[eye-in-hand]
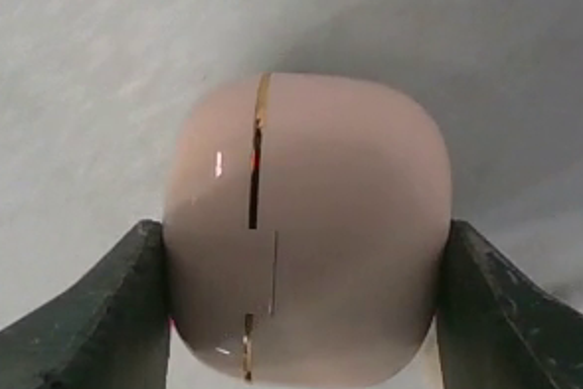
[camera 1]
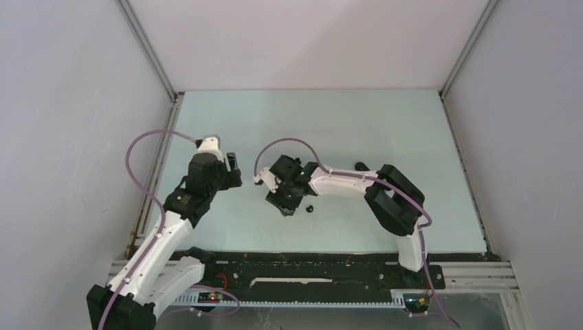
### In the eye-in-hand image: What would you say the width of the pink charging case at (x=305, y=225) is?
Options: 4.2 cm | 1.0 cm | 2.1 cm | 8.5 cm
4.2 cm

